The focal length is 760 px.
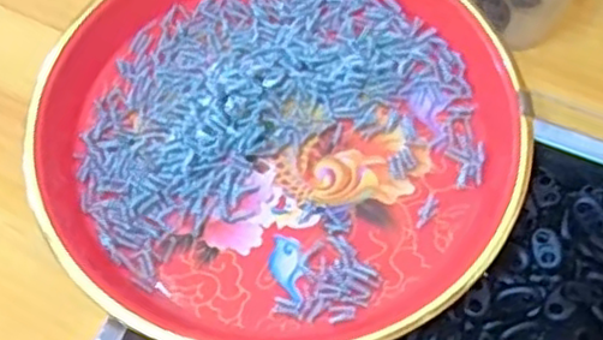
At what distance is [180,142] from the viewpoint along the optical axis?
1.185 ft

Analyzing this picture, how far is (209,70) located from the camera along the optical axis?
1.264ft

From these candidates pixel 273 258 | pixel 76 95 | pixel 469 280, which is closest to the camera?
pixel 469 280

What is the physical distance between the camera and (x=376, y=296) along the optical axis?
33.1 centimetres

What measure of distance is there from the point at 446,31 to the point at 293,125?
0.315 feet

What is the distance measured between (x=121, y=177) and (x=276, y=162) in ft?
0.241

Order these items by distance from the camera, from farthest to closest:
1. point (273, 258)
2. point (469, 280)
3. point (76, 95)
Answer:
point (76, 95) > point (273, 258) > point (469, 280)

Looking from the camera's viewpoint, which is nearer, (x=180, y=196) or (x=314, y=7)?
(x=180, y=196)

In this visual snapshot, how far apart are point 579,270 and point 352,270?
112 mm

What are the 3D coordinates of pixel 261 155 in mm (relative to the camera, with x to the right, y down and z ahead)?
(-19, -7, 364)

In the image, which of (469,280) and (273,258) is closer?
(469,280)

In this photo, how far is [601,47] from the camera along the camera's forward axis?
1.501ft

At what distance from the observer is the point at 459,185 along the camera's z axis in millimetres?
358

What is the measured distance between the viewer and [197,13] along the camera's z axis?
41.0cm

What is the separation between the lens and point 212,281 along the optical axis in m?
0.335

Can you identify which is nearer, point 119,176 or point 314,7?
point 119,176

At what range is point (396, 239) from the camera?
0.345 meters

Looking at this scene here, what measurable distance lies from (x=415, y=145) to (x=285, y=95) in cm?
6.8

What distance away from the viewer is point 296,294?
32.9 centimetres

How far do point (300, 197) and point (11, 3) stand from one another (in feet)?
0.789

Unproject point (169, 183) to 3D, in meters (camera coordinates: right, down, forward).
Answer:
(-0.061, 0.006, 0.352)

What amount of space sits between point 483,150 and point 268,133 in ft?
0.336

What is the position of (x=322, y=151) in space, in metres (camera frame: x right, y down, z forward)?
(0.010, -0.009, 0.367)
